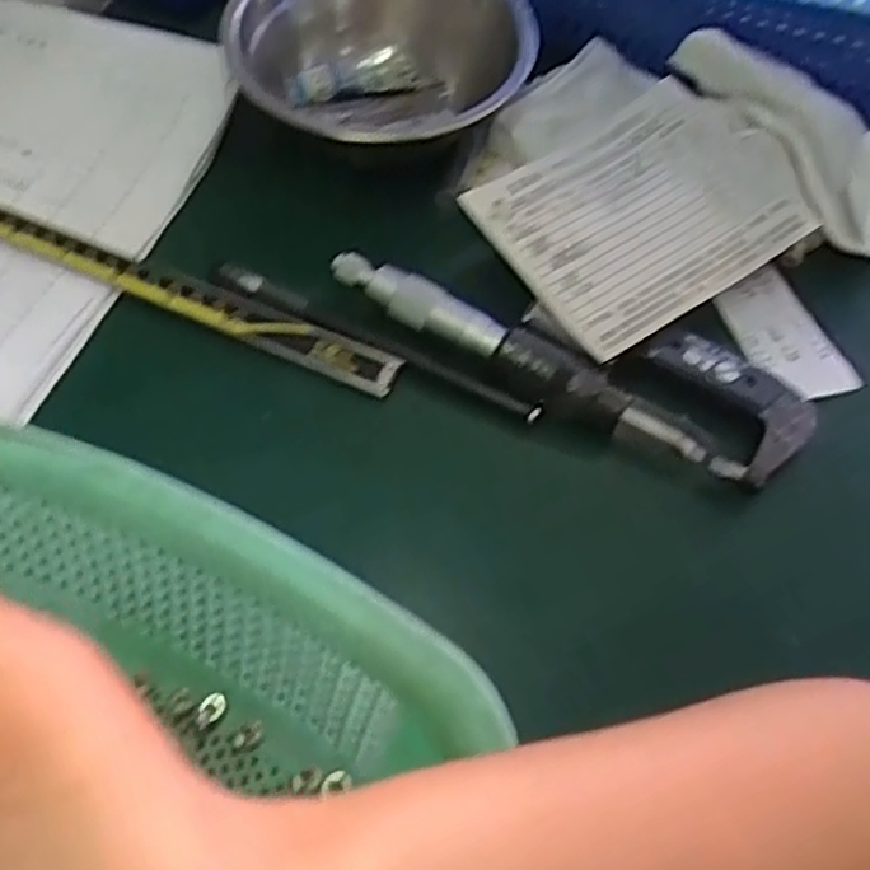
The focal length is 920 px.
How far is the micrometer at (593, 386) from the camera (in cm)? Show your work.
Edge pixels: (336, 255), (804, 445)
True span across the line of sight ≈ 19.3 cm
Span in the image = √((804 - 336)² + (445 - 255)²) = 505 px
Distance = focal length · true span / span in the image = 920 · 19.3 / 505 = 35.2 cm
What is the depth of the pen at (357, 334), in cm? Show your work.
Edge pixels: (217, 269), (539, 417)
True span across the line of sight ≈ 13.8 cm
Span in the image = √((539 - 217)² + (417 - 269)²) = 354 px
Distance = focal length · true span / span in the image = 920 · 13.8 / 354 = 35.9 cm
